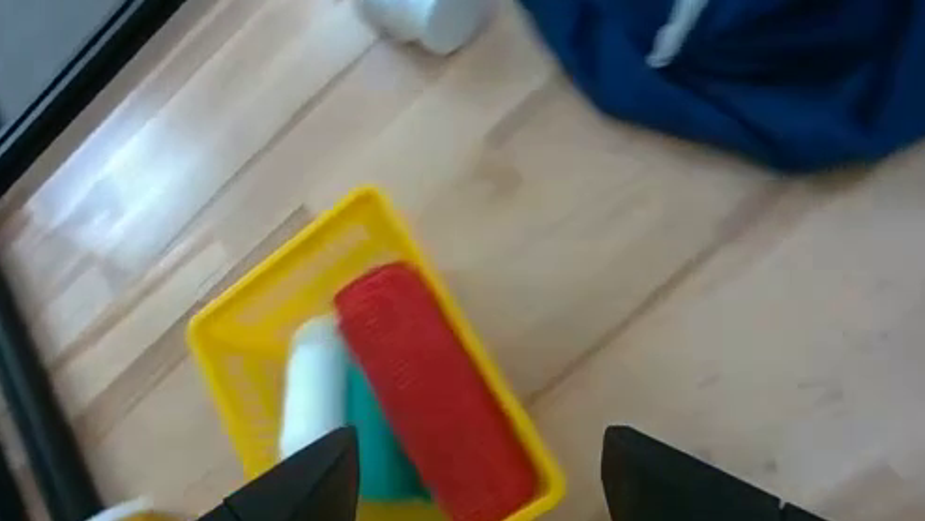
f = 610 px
The gripper is, relative to the yellow tray at pixel (240,353) in this image, on the right.
compared to the red roll, the yellow tray at pixel (240,353) is more to the left in this shot.
